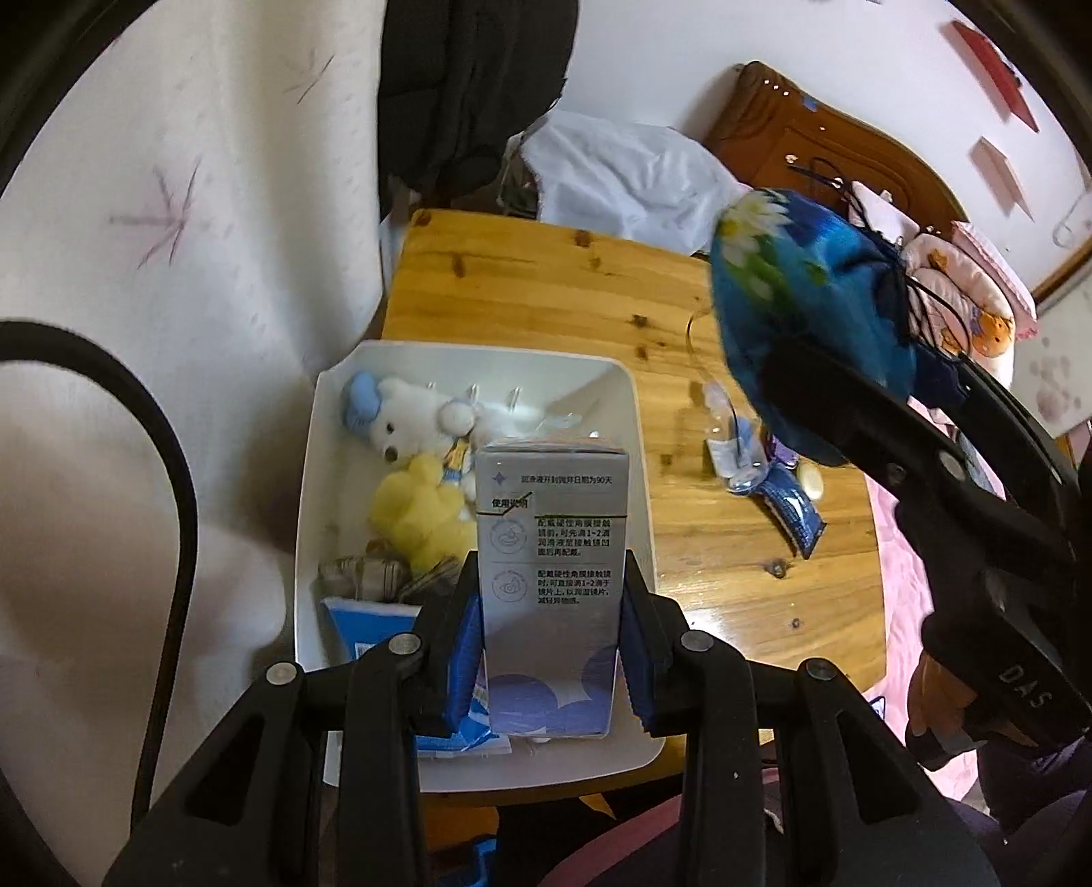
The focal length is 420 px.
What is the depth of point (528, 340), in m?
0.411
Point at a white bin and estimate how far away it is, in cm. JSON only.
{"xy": [342, 469], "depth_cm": 28.8}
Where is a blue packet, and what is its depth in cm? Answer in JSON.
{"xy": [362, 623], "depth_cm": 21.3}
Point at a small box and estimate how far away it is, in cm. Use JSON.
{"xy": [551, 503], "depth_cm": 10.1}
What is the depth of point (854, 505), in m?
0.448
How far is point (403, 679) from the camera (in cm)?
7.2
